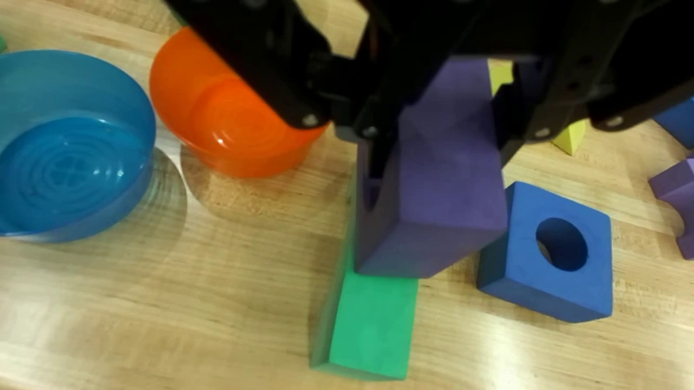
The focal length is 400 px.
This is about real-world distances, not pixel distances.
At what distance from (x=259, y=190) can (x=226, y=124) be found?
0.07 metres

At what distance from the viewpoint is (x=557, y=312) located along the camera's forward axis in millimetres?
299

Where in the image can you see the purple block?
(452,190)

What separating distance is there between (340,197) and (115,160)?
0.17 metres

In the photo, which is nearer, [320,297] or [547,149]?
[320,297]

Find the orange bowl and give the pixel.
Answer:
[255,165]

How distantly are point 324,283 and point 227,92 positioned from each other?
7.37 inches

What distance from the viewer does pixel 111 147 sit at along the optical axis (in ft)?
0.98

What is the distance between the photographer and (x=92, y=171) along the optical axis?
291mm

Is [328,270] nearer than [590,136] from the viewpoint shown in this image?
Yes

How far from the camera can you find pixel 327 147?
1.137 ft

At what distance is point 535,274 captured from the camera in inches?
11.19

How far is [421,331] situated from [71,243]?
25.0 cm

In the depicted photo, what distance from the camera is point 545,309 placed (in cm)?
30.1

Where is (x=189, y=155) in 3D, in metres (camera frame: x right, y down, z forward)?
(-0.128, -0.033, 0.318)

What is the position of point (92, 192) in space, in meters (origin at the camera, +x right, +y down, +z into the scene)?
(-0.184, -0.004, 0.285)

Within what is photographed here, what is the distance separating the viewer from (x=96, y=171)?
11.46 inches

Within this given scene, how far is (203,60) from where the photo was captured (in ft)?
1.09
